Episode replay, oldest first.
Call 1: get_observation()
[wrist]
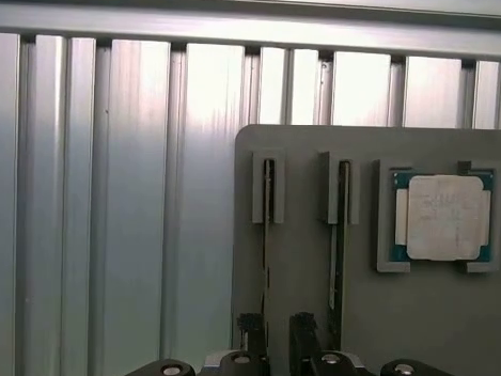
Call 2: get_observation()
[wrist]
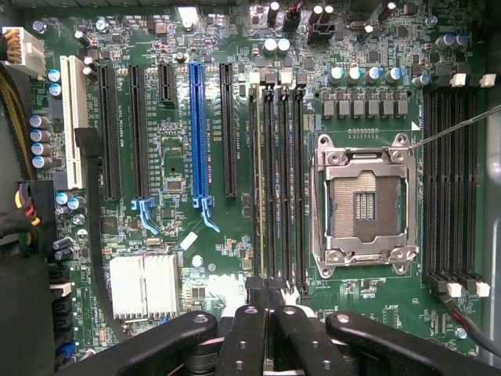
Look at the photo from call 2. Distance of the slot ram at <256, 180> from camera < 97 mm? no
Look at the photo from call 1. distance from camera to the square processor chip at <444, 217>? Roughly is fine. 209 mm
